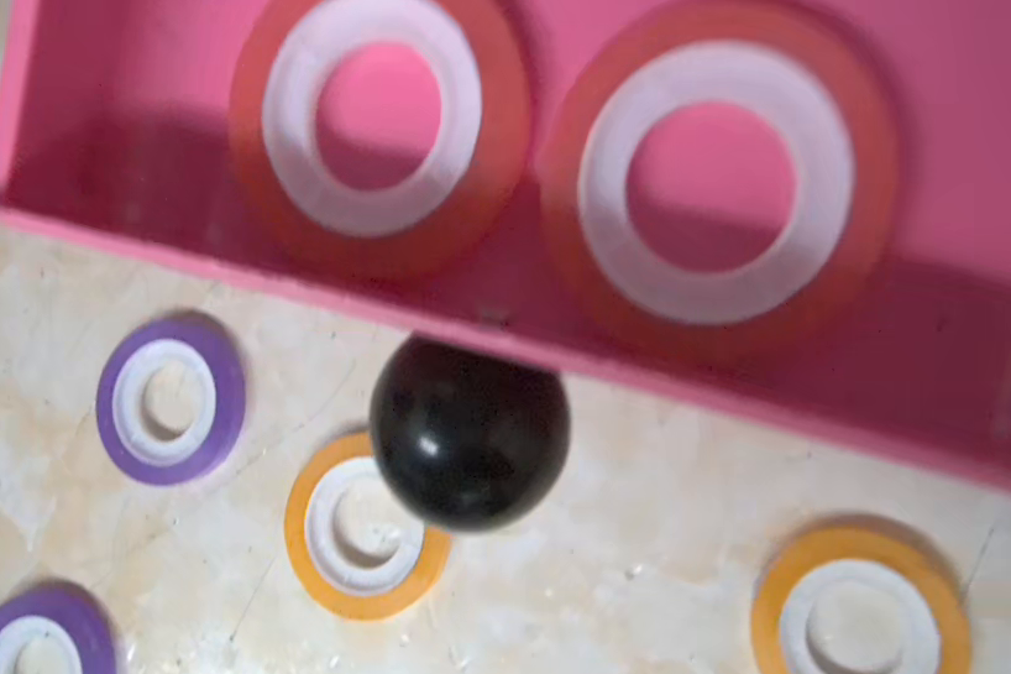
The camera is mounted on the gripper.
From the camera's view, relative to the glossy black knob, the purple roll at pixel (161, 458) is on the left.
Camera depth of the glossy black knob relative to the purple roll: closer.
